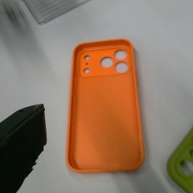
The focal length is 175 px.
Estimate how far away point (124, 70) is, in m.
0.210
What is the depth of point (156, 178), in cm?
15.7
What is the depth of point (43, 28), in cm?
26.0
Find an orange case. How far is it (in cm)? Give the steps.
Location: (105, 109)
Edge pixels: (69, 107), (138, 104)
Apparent size = √((138 − 69)² + (107 − 104)²) = 69 px
True size ≈ 7.5 cm
Depth = focal length × true size ÷ apparent size = 175 × 7.5 ÷ 69 = 19.0 cm
